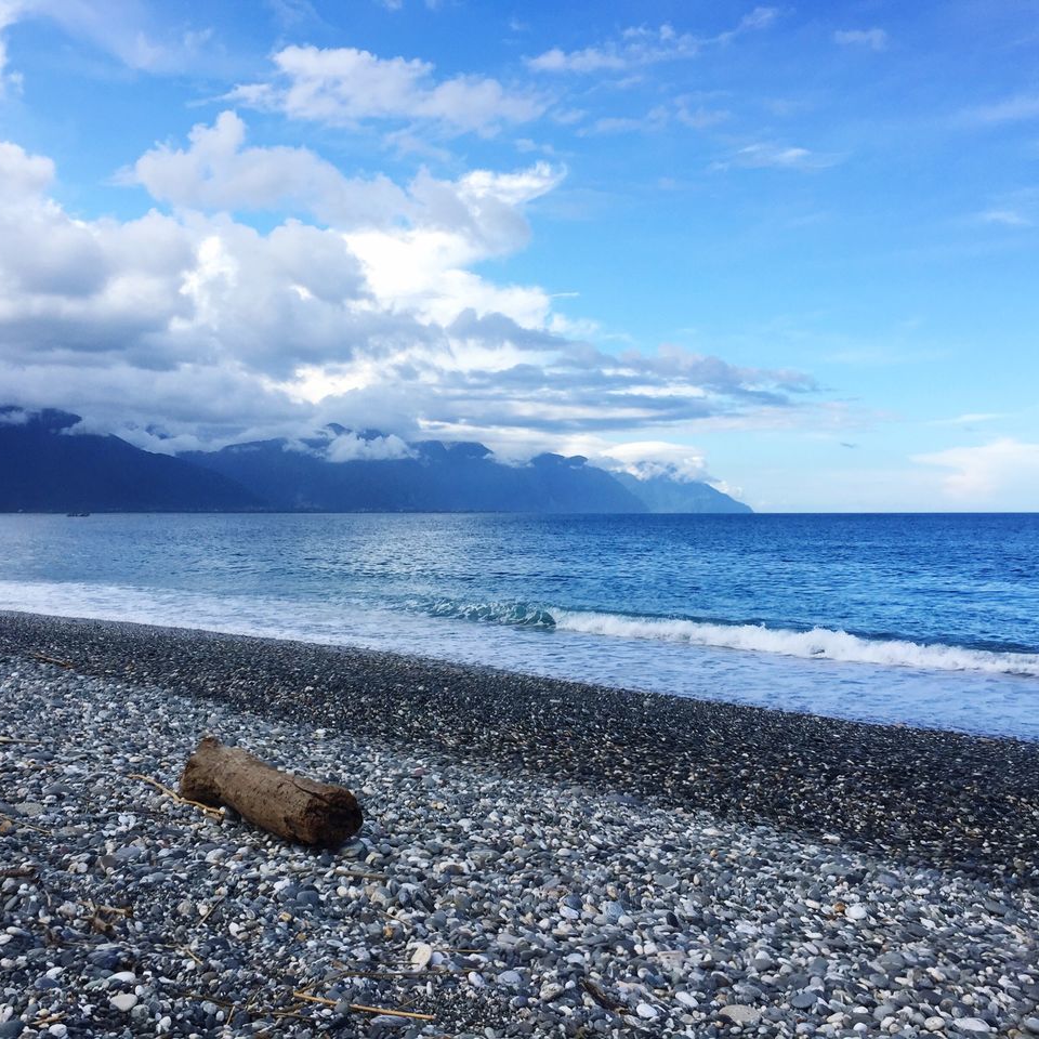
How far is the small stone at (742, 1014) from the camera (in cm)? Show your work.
Edge pixels: (719, 1014), (760, 1014)
True size ≈ 29.8 cm
Size in pixels = 760 − 719 = 41 px
Focal length ≈ 830 px
Distance from the camera = focal length × true size / size in pixels = 830 × 29.8 / 41 = 603.3 cm
